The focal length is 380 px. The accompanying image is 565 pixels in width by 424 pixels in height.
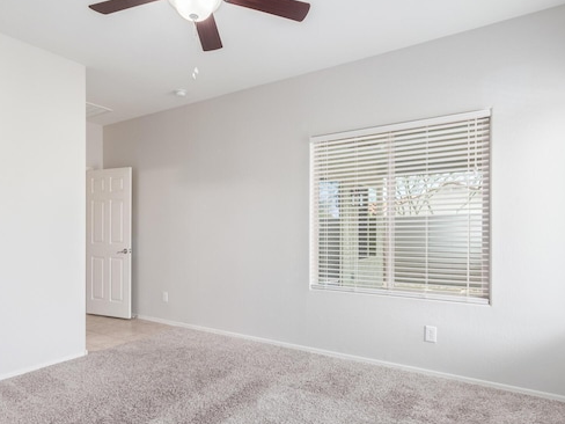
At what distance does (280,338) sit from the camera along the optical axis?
12.4 feet

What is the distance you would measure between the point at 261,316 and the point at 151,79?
104 inches

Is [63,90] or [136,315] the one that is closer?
[63,90]

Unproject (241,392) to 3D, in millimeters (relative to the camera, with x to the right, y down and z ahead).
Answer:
(-297, 1289, 2675)

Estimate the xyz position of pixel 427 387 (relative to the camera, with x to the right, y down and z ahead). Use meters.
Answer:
(1.06, 1.29, 2.82)

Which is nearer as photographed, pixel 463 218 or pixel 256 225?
pixel 463 218

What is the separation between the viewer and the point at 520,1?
8.66 feet

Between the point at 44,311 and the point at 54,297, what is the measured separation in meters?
0.14

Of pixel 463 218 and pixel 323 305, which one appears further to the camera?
pixel 323 305

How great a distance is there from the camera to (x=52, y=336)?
314 centimetres

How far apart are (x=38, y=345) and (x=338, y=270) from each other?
8.73ft

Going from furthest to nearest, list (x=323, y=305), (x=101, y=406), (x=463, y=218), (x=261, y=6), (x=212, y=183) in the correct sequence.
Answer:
(x=212, y=183), (x=323, y=305), (x=463, y=218), (x=101, y=406), (x=261, y=6)

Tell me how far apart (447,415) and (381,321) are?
3.08 feet

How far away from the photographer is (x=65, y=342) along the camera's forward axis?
324 centimetres

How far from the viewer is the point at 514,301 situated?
2.78m

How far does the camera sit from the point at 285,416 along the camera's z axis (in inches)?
92.5

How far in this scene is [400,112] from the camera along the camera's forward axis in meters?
3.25

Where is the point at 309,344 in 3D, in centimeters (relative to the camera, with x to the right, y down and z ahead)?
(25, 127, 362)

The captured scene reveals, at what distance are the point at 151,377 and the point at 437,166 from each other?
280cm

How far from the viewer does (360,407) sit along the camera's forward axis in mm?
2501

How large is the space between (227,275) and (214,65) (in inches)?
84.2

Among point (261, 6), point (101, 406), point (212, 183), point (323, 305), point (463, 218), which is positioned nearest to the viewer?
point (261, 6)

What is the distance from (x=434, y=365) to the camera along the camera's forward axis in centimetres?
305
